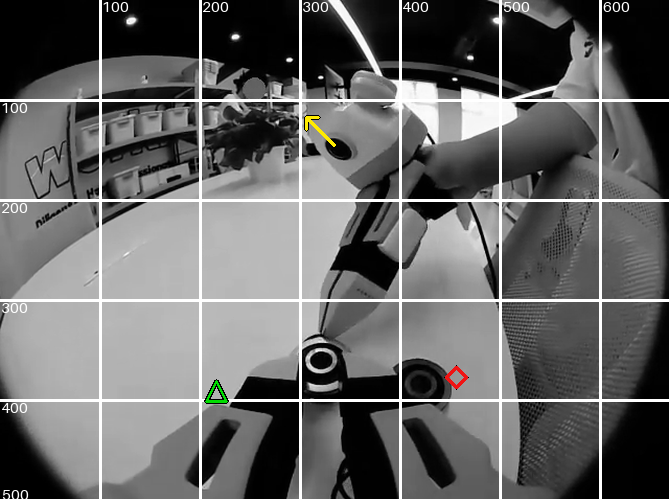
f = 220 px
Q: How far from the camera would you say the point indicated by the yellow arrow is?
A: 471.8 cm.
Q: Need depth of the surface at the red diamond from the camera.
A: 11.9 cm.
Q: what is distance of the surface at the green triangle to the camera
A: 11.5 cm.
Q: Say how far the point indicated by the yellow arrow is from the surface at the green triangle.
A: 580.1 cm.
